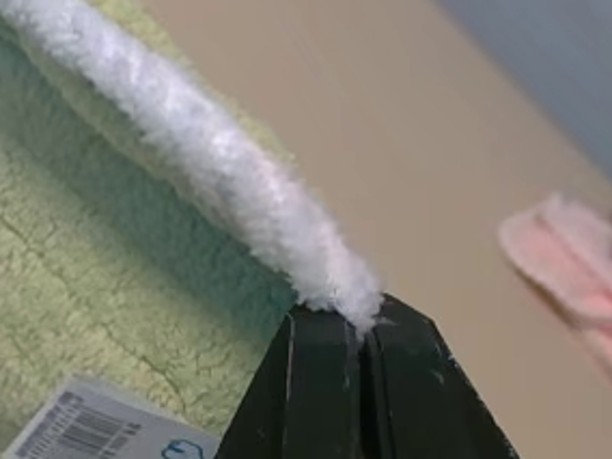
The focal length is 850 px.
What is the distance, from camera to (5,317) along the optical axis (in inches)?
5.64

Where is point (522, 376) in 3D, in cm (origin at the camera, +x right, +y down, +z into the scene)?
(14.6, 9.9, 57.8)

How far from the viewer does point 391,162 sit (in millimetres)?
645

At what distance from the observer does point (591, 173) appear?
0.940 meters

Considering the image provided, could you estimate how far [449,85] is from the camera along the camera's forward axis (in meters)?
0.829

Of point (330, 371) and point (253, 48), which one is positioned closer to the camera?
point (330, 371)

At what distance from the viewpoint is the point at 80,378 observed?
0.452 ft

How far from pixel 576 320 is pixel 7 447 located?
22.87 inches

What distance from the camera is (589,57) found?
1.262 metres

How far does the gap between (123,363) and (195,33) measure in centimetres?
46.2

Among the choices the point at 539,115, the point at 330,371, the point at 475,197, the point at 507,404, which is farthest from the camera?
the point at 539,115

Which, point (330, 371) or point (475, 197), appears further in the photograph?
point (475, 197)

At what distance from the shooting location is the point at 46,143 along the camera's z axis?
5.60 inches

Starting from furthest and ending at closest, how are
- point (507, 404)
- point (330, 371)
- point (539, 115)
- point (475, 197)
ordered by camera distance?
point (539, 115) > point (475, 197) > point (507, 404) > point (330, 371)

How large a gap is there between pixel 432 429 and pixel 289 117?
0.508 m

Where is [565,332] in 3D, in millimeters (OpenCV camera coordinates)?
(199, 80, 661)

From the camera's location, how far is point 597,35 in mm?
1248

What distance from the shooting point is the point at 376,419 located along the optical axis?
3.62 inches

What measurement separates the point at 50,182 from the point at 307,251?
5.6 cm

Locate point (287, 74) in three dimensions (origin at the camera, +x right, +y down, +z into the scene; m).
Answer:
(-0.014, -0.113, 0.624)

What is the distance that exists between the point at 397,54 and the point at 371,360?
713mm

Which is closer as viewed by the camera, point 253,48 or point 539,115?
point 253,48

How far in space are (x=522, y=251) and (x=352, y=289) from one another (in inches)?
23.28
